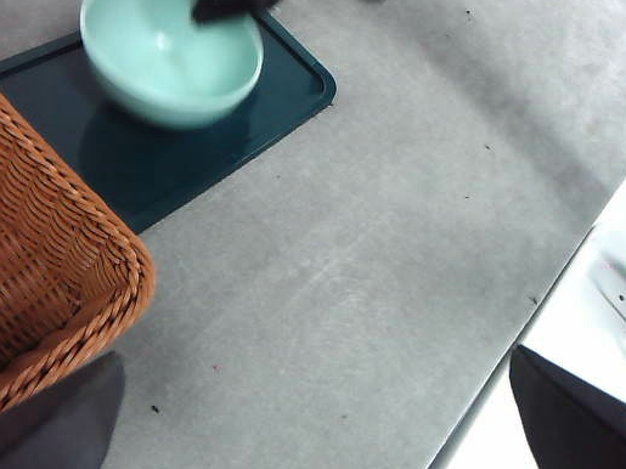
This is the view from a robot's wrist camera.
| finger alignment to the tray located at [287, 85] (centimetres) | left 2.9; up 2.1 |
| Cam-frame gripper up/down to face the bowl located at [170, 49] | up |
| forward reach from the gripper tips to the bowl located at [170, 49] (centimetres) | 34.8 |
| gripper approach distance the basket located at [32, 255] (centimetres) | 20.9 |
| forward distance from fingertips along the gripper's pointing direction to the tray located at [287, 85] (centimetres) | 39.9 |
| L/R of the basket located at [32, 255] w.r.t. gripper | left |
